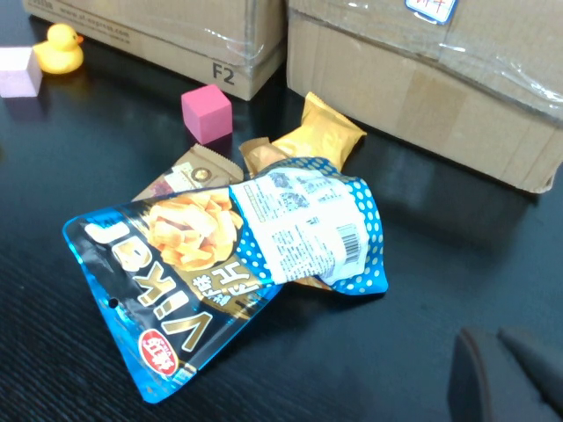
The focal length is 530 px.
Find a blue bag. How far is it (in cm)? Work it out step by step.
Location: (237, 263)
Opposite edges: (103, 316), (368, 187)
Size in pixels = √((368 - 103)² + (316 - 187)²) = 295 px
Actual size ≈ 23.1 cm
Depth = focal length × actual size / size in pixels = 530 × 23.1 / 295 = 41.5 cm
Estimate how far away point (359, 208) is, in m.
0.433
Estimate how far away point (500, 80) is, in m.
0.435
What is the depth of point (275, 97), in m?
0.586
